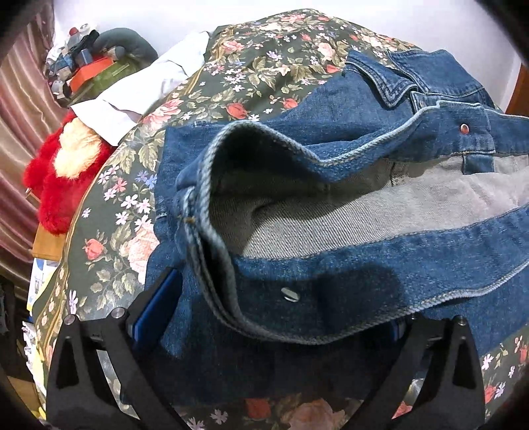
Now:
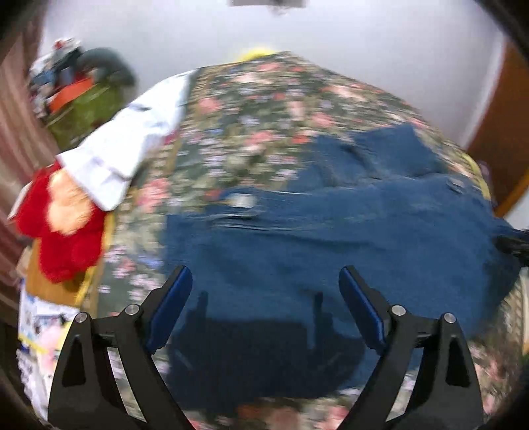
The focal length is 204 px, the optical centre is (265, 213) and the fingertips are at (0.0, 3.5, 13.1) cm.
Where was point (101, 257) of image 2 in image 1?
[92, 181]
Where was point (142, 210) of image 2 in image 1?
[148, 128]
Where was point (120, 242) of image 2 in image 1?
[114, 162]
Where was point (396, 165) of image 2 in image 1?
[438, 82]
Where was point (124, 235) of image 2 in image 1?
[122, 154]
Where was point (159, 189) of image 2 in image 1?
[170, 108]
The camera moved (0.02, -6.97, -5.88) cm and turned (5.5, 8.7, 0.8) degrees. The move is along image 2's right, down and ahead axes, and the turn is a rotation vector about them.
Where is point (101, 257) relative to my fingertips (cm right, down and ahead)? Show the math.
Match in image 1: (92, 181)
Lens distortion: too large to triangulate
Depth by eye: about 18.3 cm
Right of the camera: about -19.8 cm
Down from the camera: about 5.3 cm
Offset = (right, down, depth) - fingertips = (-19.8, 5.3, 18.3) - (0.0, 3.5, 13.1) = (-19.8, 1.8, 5.2) cm
Is that point where the fingertips would close? no
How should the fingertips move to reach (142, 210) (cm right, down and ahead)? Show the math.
Match in image 1: (148, 128)
Lens distortion: too large to triangulate
Depth by eye: about 22.7 cm
Right of the camera: about -15.7 cm
Down from the camera: about -0.3 cm
Offset = (right, down, depth) - fingertips = (-15.7, -0.3, 22.7) - (0.0, 3.5, 13.1) = (-15.7, -3.8, 9.6) cm
Is that point where the fingertips would close? no
